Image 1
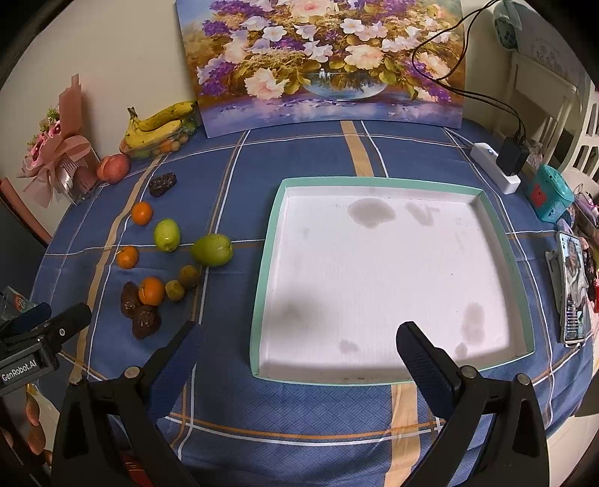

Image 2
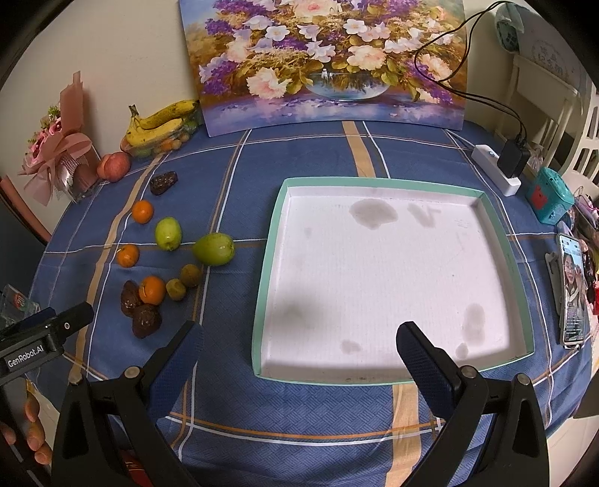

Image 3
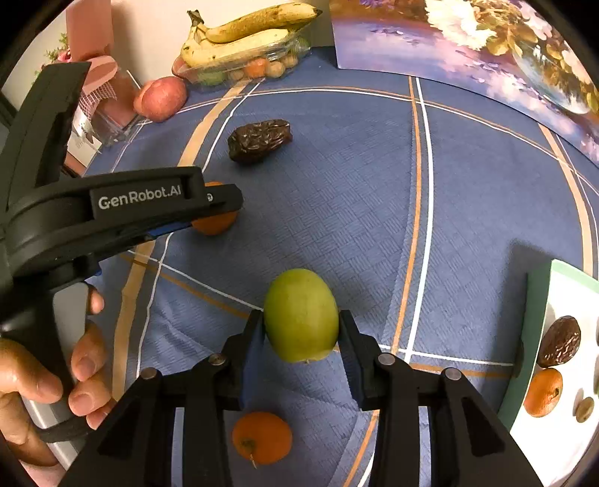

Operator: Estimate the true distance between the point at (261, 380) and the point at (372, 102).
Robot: 25 cm.
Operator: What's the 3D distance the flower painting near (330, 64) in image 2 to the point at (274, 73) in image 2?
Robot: 11 cm.
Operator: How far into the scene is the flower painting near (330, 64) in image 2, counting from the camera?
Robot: 32 cm.
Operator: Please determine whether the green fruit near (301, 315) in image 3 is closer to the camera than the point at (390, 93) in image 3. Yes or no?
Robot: Yes.
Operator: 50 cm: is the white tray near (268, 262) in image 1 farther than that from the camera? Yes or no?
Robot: No.
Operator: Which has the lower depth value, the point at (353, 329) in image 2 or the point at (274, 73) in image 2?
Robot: The point at (353, 329) in image 2.
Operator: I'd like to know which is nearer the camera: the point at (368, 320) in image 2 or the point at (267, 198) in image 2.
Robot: The point at (368, 320) in image 2.
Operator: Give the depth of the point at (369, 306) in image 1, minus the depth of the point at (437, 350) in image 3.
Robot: 10 cm.
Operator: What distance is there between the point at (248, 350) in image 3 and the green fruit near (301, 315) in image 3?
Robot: 3 cm.
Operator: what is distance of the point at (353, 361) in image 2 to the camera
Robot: 19 cm.
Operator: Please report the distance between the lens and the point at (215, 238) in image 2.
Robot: 24 cm.
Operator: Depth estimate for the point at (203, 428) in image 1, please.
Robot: 16 cm.
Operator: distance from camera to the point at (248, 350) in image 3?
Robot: 8 cm.
